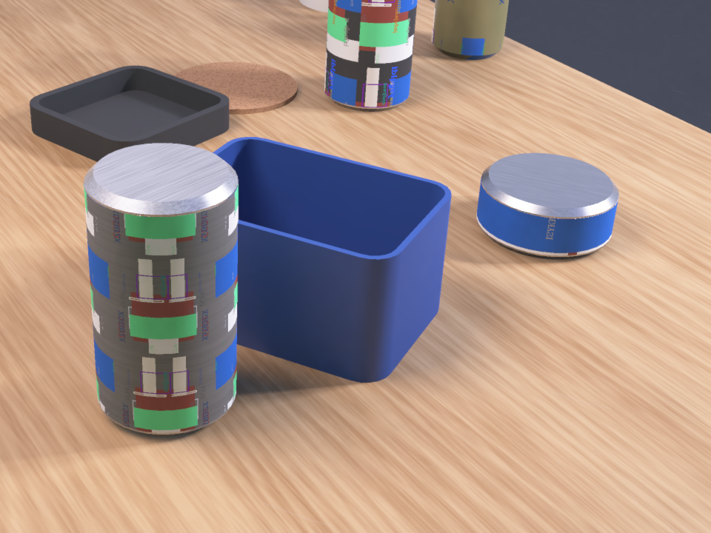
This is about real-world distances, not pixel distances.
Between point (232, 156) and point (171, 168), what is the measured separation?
5.99 inches

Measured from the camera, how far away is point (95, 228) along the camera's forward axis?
19.63 inches

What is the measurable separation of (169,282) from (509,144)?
1.361 ft

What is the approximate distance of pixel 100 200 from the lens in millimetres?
490

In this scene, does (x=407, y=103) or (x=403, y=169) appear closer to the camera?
(x=403, y=169)

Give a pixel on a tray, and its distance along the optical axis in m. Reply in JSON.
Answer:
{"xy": [128, 112], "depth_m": 0.858}

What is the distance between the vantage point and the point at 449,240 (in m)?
0.72

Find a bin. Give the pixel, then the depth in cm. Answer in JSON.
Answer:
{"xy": [326, 283], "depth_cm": 57.1}

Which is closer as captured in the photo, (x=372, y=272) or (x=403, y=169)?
(x=372, y=272)

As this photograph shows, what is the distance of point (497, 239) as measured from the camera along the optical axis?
0.72m

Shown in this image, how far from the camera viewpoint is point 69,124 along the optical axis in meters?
0.79

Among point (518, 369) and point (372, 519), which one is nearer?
point (372, 519)

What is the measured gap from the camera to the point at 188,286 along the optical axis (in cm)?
50.4

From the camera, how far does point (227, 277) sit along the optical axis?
51.9cm

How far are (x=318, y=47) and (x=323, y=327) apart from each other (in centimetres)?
47.7

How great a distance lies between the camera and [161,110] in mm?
864

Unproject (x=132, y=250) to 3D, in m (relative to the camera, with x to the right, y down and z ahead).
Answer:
(-0.093, -0.007, 0.492)

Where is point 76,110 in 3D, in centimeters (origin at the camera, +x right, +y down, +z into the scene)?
(-20.2, -11.3, 85.5)

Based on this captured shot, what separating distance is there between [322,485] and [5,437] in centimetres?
14.7
